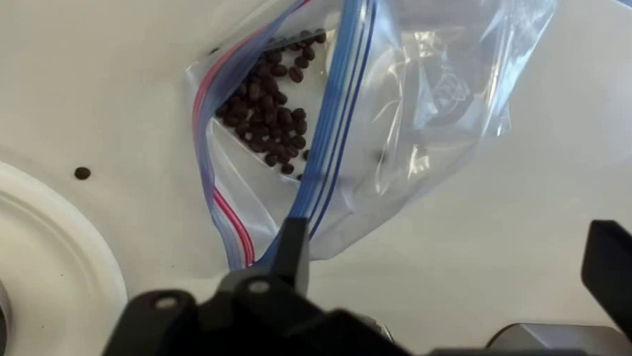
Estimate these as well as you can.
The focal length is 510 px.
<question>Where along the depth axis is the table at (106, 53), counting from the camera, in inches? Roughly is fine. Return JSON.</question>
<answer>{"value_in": 11}</answer>
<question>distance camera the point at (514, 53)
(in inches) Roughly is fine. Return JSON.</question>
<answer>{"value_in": 12}</answer>
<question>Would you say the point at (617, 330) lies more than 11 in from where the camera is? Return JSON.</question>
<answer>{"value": true}</answer>
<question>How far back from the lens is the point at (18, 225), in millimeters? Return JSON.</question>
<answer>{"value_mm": 298}</answer>
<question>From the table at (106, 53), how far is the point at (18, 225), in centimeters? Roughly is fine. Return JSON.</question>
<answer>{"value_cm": 11}</answer>
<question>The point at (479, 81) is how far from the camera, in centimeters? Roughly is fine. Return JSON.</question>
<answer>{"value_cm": 30}</answer>
